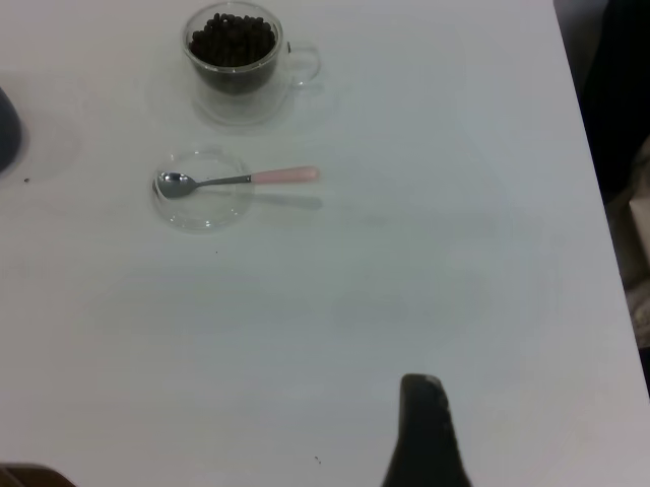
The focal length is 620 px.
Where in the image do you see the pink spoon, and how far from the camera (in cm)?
(238, 180), 55.6 cm

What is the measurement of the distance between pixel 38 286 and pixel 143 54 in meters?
0.265

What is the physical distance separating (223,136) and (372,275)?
0.644ft

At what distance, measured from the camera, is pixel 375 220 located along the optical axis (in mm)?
541

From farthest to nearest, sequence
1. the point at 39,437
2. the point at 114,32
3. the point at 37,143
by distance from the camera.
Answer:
1. the point at 114,32
2. the point at 37,143
3. the point at 39,437

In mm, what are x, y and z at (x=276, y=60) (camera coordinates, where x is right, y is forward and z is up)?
(-38, 546, 167)

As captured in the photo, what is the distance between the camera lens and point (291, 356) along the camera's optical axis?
47.9 centimetres

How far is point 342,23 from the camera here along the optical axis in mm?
658

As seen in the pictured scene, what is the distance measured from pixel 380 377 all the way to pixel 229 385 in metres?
0.115

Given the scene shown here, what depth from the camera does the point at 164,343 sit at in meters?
0.481

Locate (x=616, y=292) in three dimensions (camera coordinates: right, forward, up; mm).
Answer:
(245, 514, -36)

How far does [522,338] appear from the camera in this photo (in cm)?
49.2

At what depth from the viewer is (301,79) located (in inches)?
24.36

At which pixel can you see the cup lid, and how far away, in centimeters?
(209, 211), 54.0 centimeters

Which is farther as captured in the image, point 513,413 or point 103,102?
point 103,102

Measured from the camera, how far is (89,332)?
483 millimetres

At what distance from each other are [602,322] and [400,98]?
0.908 ft

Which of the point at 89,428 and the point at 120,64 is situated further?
the point at 120,64

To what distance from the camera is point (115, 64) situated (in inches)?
24.40
